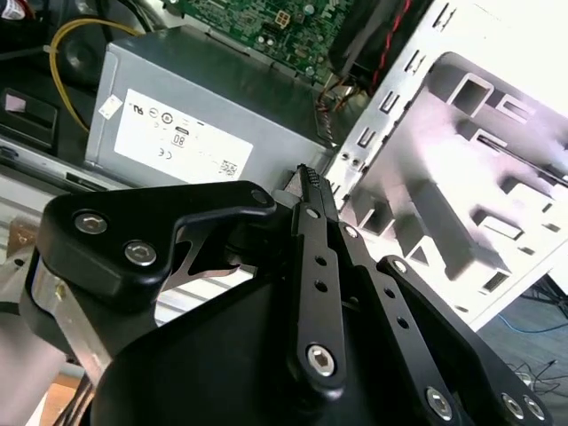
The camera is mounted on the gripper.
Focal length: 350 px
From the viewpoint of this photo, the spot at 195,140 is 214 mm away.
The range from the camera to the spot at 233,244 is 112 mm.
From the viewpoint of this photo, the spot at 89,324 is 69 mm away.
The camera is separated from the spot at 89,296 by 74 mm.
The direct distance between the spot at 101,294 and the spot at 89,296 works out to 4 mm.
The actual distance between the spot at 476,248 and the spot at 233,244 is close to 246 mm.
